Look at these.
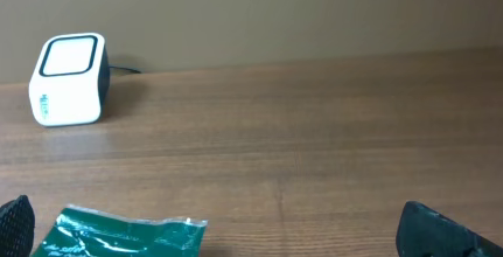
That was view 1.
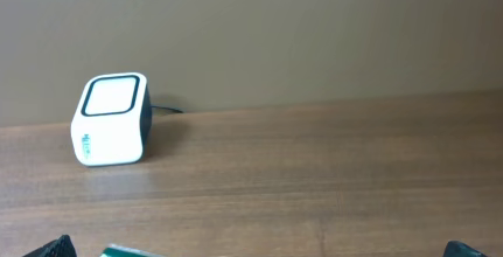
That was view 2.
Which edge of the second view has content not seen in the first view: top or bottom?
Top.
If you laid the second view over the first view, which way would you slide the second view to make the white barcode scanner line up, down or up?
Up.
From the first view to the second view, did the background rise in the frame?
No.
